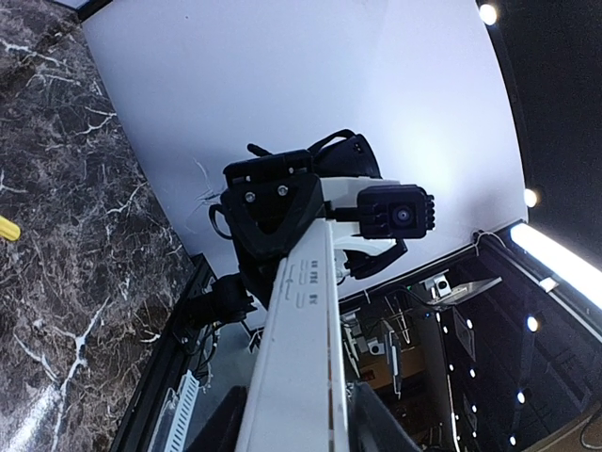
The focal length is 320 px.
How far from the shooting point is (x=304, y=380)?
79 mm

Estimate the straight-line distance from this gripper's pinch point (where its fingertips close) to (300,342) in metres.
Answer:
0.019

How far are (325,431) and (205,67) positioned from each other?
758mm

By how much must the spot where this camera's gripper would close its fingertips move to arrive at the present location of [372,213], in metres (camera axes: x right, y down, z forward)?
(0.052, -0.064, 0.127)

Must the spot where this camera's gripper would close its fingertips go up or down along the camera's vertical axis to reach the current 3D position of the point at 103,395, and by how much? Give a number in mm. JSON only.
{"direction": "down", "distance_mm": 160}

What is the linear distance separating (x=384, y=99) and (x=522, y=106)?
2194 millimetres

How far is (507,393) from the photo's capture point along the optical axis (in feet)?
12.057

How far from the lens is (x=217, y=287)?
0.597m

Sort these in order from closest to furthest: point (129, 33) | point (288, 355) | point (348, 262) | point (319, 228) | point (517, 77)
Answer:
point (288, 355) < point (319, 228) < point (348, 262) < point (129, 33) < point (517, 77)

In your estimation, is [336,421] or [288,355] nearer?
[336,421]

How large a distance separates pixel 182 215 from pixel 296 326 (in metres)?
0.736

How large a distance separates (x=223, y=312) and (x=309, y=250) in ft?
1.568

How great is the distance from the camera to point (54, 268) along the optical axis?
0.333 metres

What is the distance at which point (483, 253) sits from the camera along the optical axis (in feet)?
2.615

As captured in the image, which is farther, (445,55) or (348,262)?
(445,55)

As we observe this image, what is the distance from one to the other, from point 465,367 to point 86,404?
6.141 m

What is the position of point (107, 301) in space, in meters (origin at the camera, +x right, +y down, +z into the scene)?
(-0.273, 0.109, 0.414)

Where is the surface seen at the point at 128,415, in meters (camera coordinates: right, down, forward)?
(-0.223, 0.254, 0.346)

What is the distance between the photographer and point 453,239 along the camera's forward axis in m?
0.828

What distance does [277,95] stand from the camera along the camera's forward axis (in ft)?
2.270

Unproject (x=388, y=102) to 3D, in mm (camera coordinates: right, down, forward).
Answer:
(226, -295, 702)

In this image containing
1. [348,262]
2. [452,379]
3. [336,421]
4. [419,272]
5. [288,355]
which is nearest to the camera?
[336,421]

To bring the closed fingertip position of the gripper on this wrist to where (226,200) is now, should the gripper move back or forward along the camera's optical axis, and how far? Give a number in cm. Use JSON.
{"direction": "forward", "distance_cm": 11.3}

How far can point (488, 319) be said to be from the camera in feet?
13.176

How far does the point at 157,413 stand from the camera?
40.1 cm

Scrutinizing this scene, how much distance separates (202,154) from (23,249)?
494 mm
